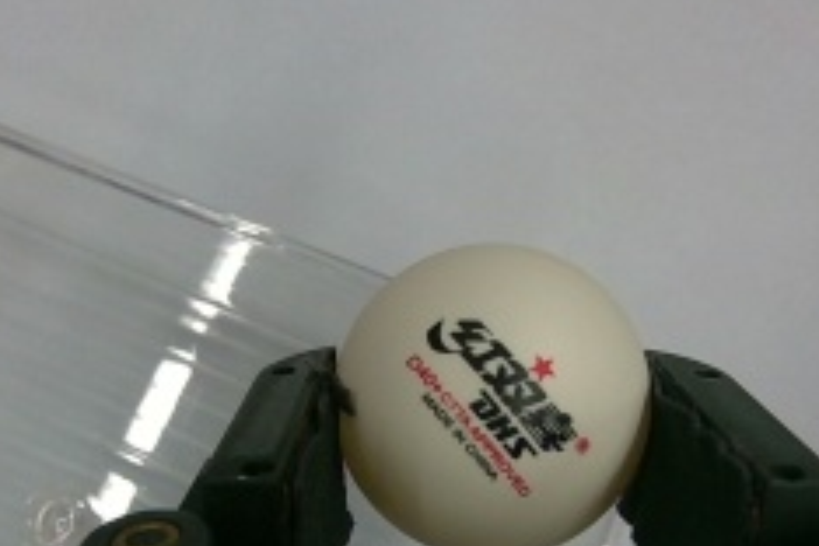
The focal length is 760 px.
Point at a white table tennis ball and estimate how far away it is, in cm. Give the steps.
Location: (456, 484)
Edge pixels: (355, 402), (645, 402)
Apparent span = 645 − 355 = 290 px
Actual span ≈ 3.6 cm
Depth = focal length × actual span / apparent span = 760 × 3.6 / 290 = 9.4 cm
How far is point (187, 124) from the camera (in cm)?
23.8
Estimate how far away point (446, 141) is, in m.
0.237
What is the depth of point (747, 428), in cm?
8.2
